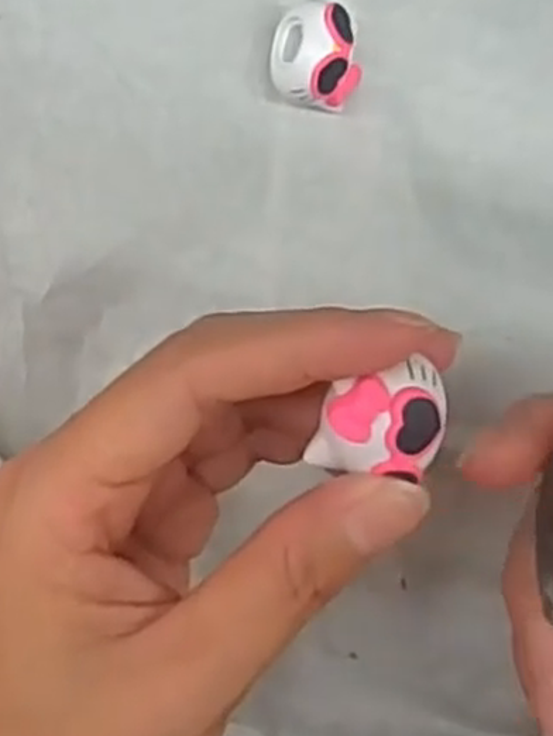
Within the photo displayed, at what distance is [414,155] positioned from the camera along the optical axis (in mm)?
256

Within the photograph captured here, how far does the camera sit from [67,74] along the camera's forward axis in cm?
24.6

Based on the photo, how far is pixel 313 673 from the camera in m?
0.261

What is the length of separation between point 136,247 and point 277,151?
4.4cm

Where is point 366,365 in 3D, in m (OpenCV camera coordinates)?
(0.015, -0.001, 0.168)

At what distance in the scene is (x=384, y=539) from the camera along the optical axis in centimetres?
17.8

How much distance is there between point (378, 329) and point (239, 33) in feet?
0.394

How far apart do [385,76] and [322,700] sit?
15.7 centimetres

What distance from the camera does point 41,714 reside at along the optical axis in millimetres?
174

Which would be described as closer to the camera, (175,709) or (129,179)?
(175,709)

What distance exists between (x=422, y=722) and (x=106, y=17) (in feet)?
0.639

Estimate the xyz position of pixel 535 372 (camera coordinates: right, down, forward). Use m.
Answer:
(0.065, 0.001, 0.257)

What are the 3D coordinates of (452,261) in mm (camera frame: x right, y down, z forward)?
(45, -27, 256)

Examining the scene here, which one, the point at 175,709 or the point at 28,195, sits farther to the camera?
the point at 28,195

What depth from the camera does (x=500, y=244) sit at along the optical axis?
0.849 feet

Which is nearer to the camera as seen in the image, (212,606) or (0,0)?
(212,606)

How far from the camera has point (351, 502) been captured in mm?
176

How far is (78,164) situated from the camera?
24.6 cm

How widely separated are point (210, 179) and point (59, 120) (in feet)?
0.133

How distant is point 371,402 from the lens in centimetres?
17.3

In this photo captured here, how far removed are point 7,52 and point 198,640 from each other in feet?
0.501
